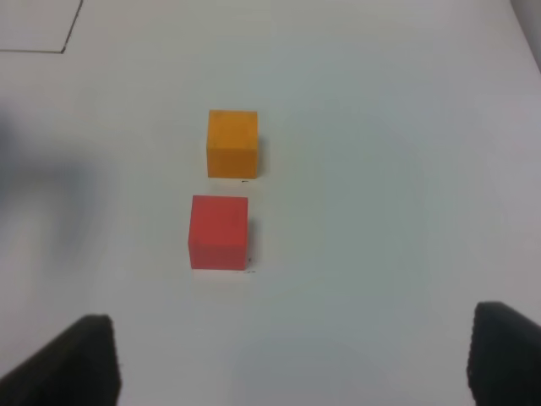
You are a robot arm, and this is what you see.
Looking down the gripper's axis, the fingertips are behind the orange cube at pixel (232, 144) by 12 in.
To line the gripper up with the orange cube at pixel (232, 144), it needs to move 1 in to the left.
